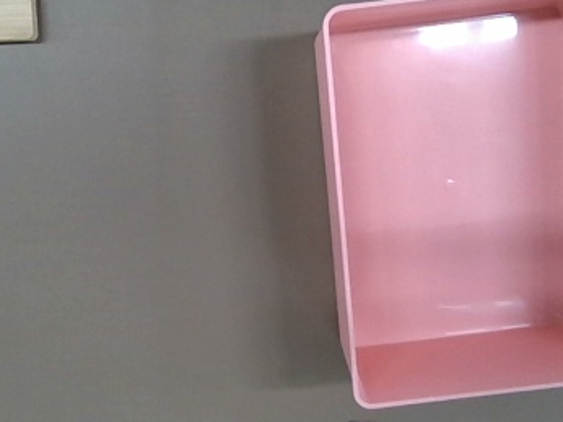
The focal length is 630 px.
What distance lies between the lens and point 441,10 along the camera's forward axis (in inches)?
20.47

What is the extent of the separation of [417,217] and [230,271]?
182 millimetres

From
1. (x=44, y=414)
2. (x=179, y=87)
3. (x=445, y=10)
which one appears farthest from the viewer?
(x=44, y=414)

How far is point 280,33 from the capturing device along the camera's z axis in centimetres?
56.1

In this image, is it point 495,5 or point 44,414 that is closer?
point 495,5

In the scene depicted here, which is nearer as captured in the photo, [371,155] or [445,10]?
[445,10]

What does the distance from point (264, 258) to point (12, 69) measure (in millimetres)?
288

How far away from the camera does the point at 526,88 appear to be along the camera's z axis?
59.4cm

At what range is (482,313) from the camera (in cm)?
62.9

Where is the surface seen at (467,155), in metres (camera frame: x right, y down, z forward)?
(0.169, -0.051, 0.599)

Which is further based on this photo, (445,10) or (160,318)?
(160,318)

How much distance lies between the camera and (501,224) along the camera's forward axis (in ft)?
2.02

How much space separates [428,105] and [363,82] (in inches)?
2.49

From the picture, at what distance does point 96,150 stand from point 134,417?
0.868 ft

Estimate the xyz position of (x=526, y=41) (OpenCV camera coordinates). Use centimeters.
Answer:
(21.7, -15.1, 58.6)

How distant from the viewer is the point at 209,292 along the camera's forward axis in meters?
0.60

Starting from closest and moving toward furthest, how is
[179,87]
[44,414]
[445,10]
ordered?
1. [445,10]
2. [179,87]
3. [44,414]

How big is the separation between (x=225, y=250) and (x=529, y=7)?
340 millimetres

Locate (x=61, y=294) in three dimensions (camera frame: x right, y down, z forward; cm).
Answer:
(-21.0, 7.9, 58.1)

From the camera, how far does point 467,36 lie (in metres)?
0.58

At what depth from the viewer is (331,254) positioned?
60.2cm

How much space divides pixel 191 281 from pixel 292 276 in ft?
0.31

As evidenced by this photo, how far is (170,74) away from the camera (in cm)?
55.7
